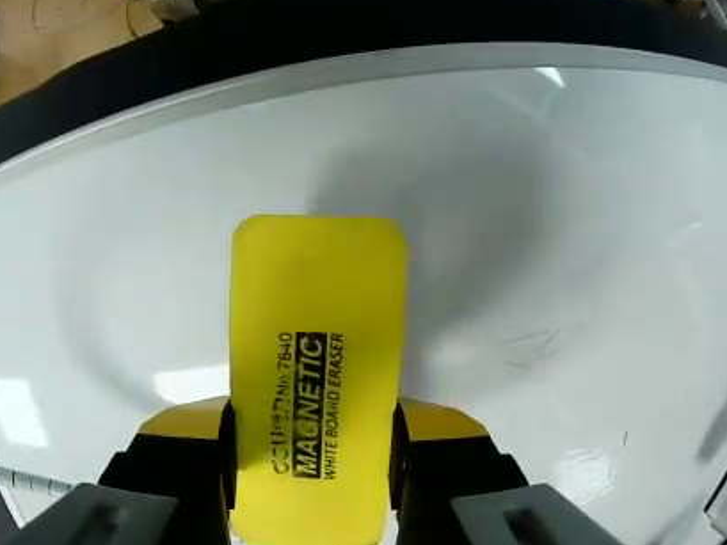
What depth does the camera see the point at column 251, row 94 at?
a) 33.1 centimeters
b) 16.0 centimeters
b
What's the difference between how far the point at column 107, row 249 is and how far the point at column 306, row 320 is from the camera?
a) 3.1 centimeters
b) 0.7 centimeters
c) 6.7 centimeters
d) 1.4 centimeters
c
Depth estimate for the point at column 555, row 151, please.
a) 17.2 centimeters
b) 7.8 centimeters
a
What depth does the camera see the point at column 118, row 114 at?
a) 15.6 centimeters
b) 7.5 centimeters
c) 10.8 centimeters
a
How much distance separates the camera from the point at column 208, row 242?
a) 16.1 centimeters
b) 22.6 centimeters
a
